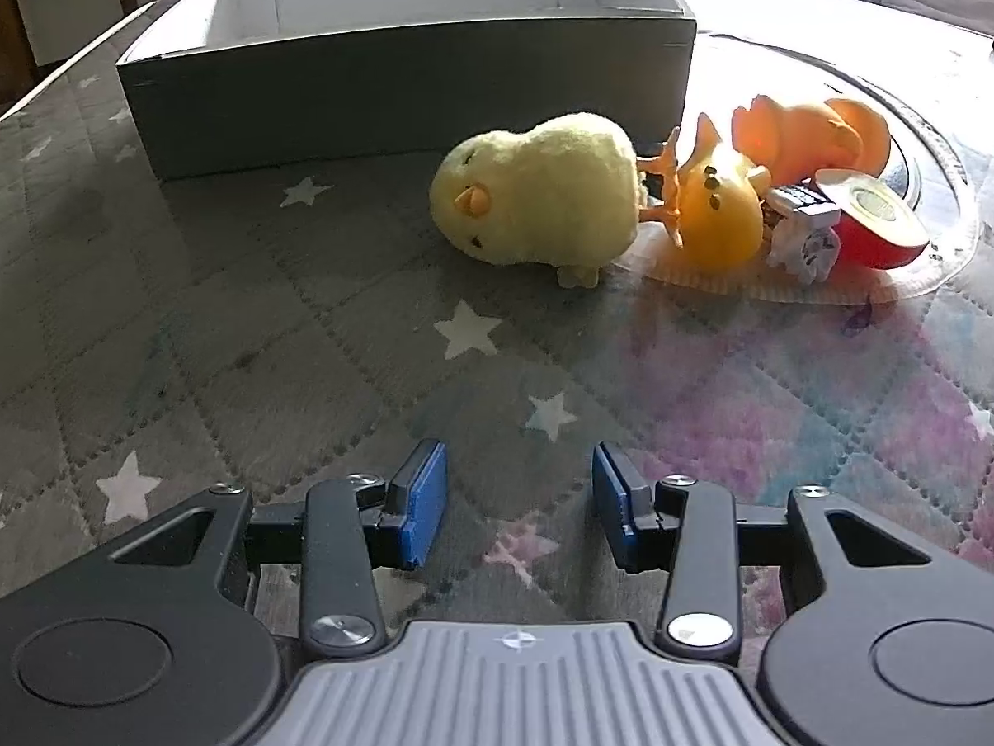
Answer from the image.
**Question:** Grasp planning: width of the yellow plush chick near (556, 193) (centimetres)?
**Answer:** Approximately 7.0 centimetres.

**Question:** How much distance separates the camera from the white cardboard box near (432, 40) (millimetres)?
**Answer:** Approximately 246 millimetres.

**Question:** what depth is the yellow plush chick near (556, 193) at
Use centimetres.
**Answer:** Approximately 19.8 centimetres.

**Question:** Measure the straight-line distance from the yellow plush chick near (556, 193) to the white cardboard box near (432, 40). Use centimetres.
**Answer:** Approximately 10.4 centimetres.

